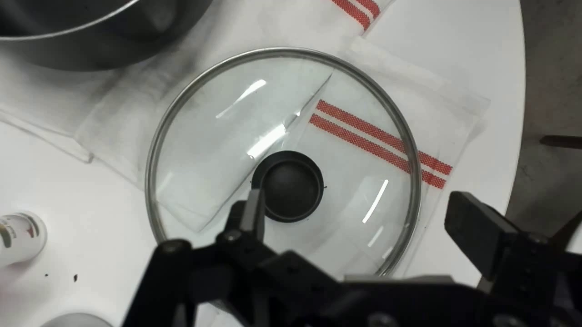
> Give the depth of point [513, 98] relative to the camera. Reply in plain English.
324 mm, roughly.
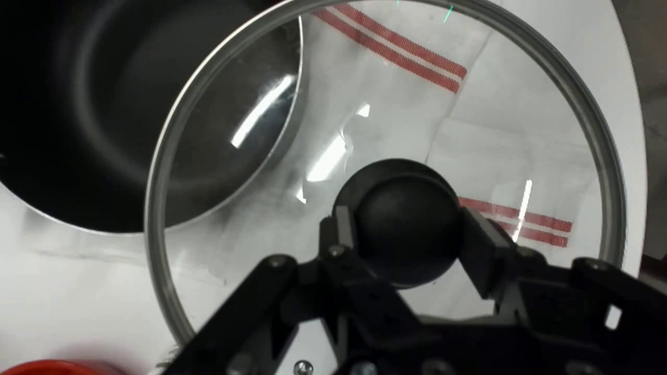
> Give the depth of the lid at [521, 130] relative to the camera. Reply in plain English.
353 mm, roughly.
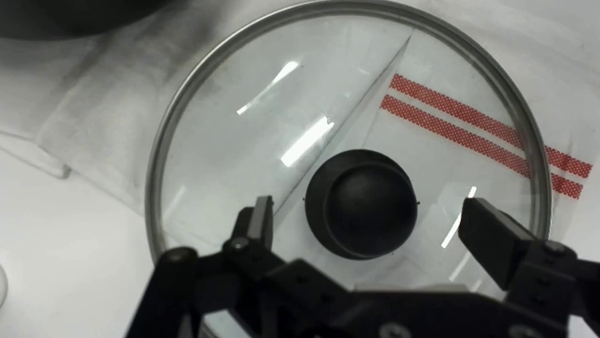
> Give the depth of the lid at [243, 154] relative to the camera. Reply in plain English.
221 mm, roughly.
